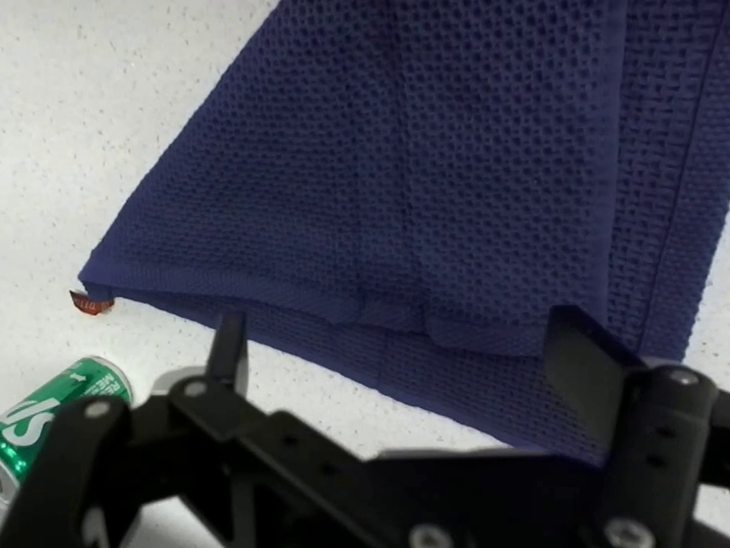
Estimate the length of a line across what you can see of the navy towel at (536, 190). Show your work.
Actual size ≈ 21.8 cm
Endpoints: (213, 90), (715, 245)
Size in the image = √((715 - 213)² + (245 - 90)²) = 525 px
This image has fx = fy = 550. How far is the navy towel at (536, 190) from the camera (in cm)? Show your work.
Distance = focal length · actual size / size in the image = 550 · 21.8 / 525 = 22.8 cm
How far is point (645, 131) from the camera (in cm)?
20.8
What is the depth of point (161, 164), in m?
0.296
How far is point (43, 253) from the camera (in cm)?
41.4
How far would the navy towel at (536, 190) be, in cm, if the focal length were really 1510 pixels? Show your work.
Distance = focal length · actual size / size in the image = 1510 · 21.8 / 525 = 62.7 cm
